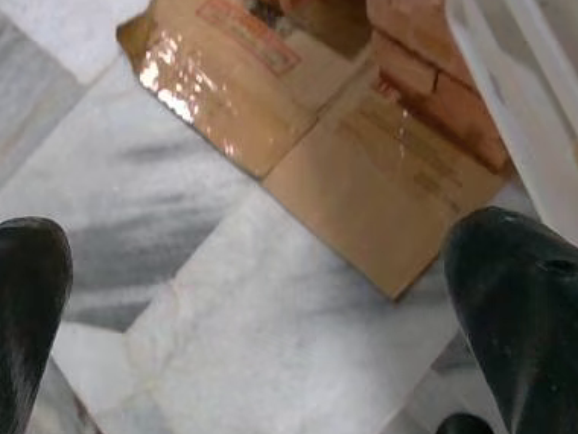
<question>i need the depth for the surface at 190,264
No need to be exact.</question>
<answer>Approximately 786 millimeters</answer>
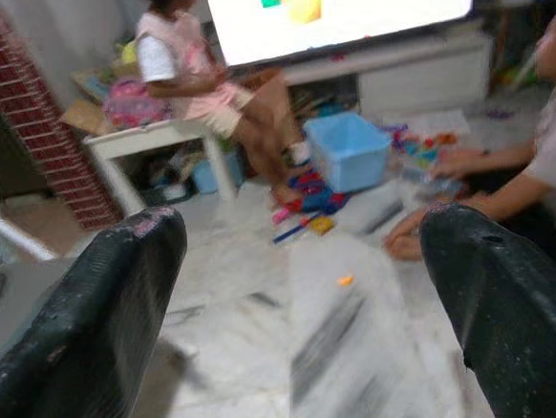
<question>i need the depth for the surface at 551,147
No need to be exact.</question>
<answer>Approximately 890 millimeters</answer>
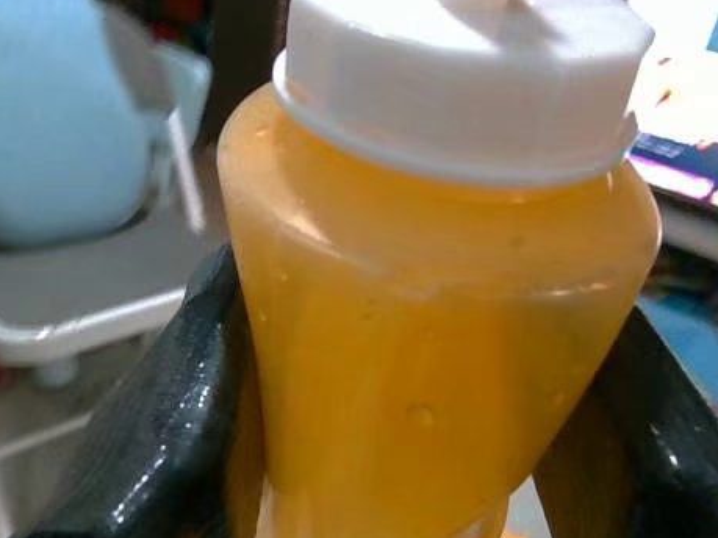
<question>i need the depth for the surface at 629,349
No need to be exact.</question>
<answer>Approximately 67 millimeters</answer>
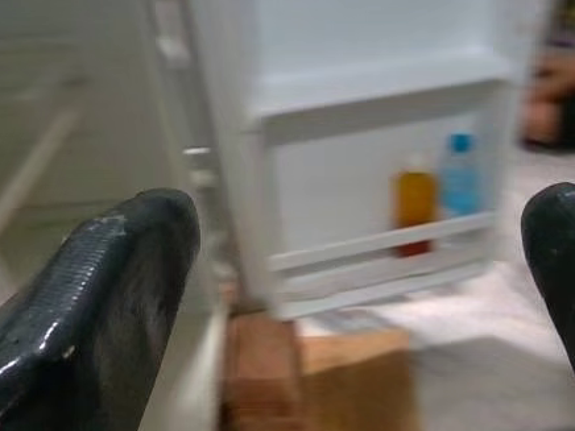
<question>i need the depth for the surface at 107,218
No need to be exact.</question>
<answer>Approximately 81 millimeters</answer>
